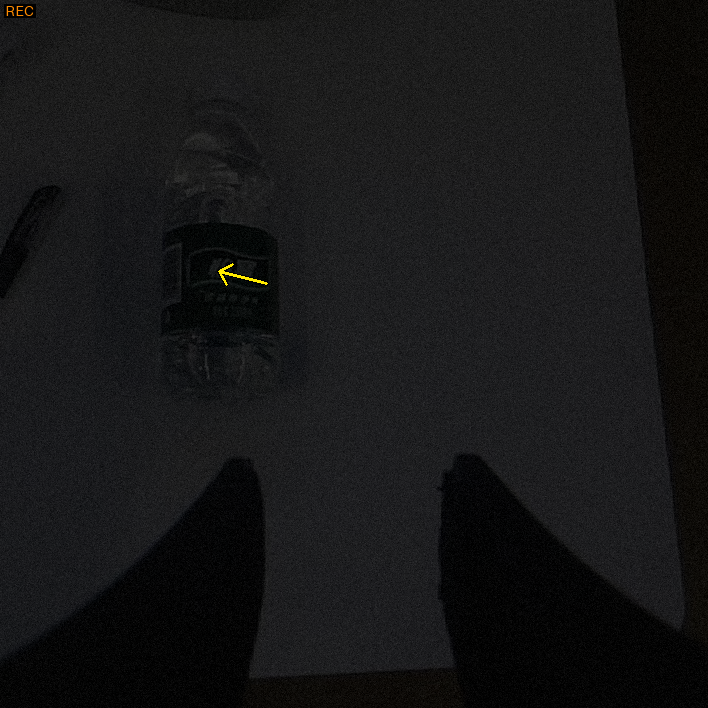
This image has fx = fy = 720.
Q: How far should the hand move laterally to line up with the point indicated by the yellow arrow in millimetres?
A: left: 60
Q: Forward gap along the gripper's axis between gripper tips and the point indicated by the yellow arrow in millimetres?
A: 235
